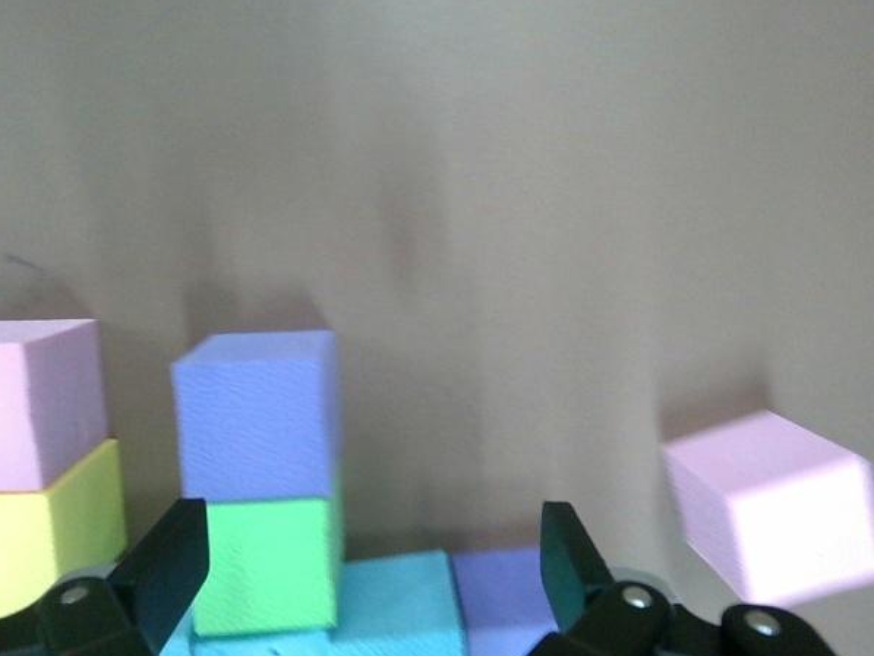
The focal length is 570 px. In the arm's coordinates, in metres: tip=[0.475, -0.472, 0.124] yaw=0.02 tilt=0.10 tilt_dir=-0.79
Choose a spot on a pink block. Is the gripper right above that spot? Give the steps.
Pink block: at (19, 382)
Going straight down, the gripper lands at: (373, 400)
Error right in the picture ≈ -0.139 m
Error up in the picture ≈ 0.031 m
Picture right, in the arm's axes = (cos(yaw), sin(yaw)) = (cos(0.02), sin(0.02)) = (1.000, 0.020)
Picture up, in the arm's axes = (-sin(yaw), cos(yaw)) = (-0.020, 1.000)
Move = error right * picture right + error up * picture up = -0.139 * (1.000, 0.020) + 0.031 * (-0.020, 1.000) = (-0.140, 0.028) m
New position = tip + move = (0.475, -0.472) + (-0.140, 0.028) = (0.335, -0.444) m
Length of the move = sqrt((-0.140)^2 + 0.028^2) = 0.143 m
Lined up (within 0.02 m)? 0.143 >= 0.02, so no
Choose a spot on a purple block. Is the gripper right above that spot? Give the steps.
Purple block: at (256, 394)
Going straight down, the gripper lands at: (373, 400)
Error right in the picture ≈ -0.047 m
Error up in the picture ≈ 0.023 m
Picture right, in the arm's axes = (cos(yaw), sin(yaw)) = (cos(0.02), sin(0.02)) = (1.000, 0.020)
Picture up, in the arm's axes = (-sin(yaw), cos(yaw)) = (-0.020, 1.000)
Move = error right * picture right + error up * picture up = -0.047 * (1.000, 0.020) + 0.023 * (-0.020, 1.000) = (-0.047, 0.022) m
New position = tip + move = (0.475, -0.472) + (-0.047, 0.022) = (0.428, -0.450) m
Length of the move = sqrt((-0.047)^2 + 0.022^2) = 0.052 m
Lined up (within 0.02 m)? 0.052 >= 0.02, so no
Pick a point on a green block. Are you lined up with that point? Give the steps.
Green block: at (277, 551)
Going straight down, the gripper lands at: (373, 400)
Error right in the picture ≈ -0.042 m
Error up in the picture ≈ -0.044 m
Picture right, in the arm's axes = (cos(yaw), sin(yaw)) = (cos(0.02), sin(0.02)) = (1.000, 0.020)
Picture up, in the arm's axes = (-sin(yaw), cos(yaw)) = (-0.020, 1.000)
Move = error right * picture right + error up * picture up = -0.042 * (1.000, 0.020) + (-0.044) * (-0.020, 1.000) = (-0.041, -0.045) m
New position = tip + move = (0.475, -0.472) + (-0.041, -0.045) = (0.434, -0.517) m
Length of the move = sqrt((-0.041)^2 + (-0.045)^2) = 0.061 m
Lined up (within 0.02 m)? 0.061 >= 0.02, so no
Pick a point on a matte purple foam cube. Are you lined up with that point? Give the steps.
Matte purple foam cube: at (775, 502)
Going straight down, the gripper lands at: (373, 400)
Error right in the picture ≈ 0.177 m
Error up in the picture ≈ -0.037 m
Picture right, in the arm's axes = (cos(yaw), sin(yaw)) = (cos(0.02), sin(0.02)) = (1.000, 0.020)
Picture up, in the arm's axes = (-sin(yaw), cos(yaw)) = (-0.020, 1.000)
Move = error right * picture right + error up * picture up = 0.177 * (1.000, 0.020) + (-0.037) * (-0.020, 1.000) = (0.178, -0.033) m
New position = tip + move = (0.475, -0.472) + (0.178, -0.033) = (0.653, -0.505) m
Length of the move = sqrt(0.178^2 + (-0.033)^2) = 0.181 m
Lined up (within 0.02 m)? 0.181 >= 0.02, so no
